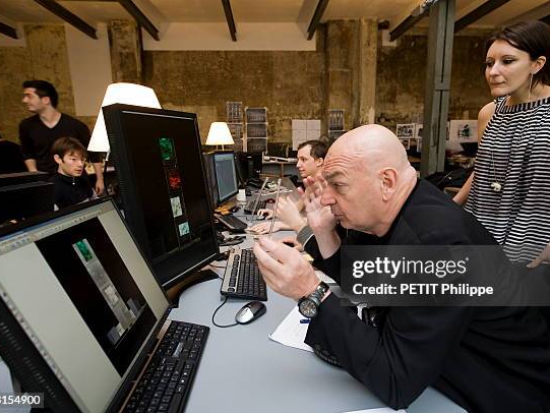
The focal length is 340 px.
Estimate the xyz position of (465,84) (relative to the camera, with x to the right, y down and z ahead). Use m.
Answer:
(4.23, -2.70, 7.50)

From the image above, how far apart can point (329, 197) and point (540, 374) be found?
0.66m

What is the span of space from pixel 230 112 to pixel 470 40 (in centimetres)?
543

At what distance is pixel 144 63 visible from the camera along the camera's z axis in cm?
703

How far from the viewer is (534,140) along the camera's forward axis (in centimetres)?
133

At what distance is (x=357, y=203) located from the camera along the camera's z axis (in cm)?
84

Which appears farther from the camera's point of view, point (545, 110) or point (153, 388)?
point (545, 110)

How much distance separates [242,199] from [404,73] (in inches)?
231

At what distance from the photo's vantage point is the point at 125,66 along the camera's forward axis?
6797mm

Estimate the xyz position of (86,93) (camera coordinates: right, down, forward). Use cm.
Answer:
(-377, -228, 700)

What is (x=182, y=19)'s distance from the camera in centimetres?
681

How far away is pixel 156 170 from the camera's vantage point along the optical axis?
3.72ft

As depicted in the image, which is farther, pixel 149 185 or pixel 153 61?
pixel 153 61

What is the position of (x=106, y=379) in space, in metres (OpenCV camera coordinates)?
(-0.30, 0.30, 0.61)

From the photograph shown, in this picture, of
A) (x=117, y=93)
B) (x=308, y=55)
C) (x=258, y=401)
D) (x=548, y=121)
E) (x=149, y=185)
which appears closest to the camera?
(x=258, y=401)

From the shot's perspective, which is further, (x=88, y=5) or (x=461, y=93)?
(x=461, y=93)

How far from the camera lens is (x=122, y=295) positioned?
778 mm

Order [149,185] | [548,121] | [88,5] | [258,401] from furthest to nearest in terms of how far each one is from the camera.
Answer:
[88,5] → [548,121] → [149,185] → [258,401]

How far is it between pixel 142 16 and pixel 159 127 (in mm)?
5794

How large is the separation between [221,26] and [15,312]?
7615 mm

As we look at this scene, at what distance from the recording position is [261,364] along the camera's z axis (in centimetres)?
83

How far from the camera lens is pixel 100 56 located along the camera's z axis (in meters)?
6.91

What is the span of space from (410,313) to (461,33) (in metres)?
8.58
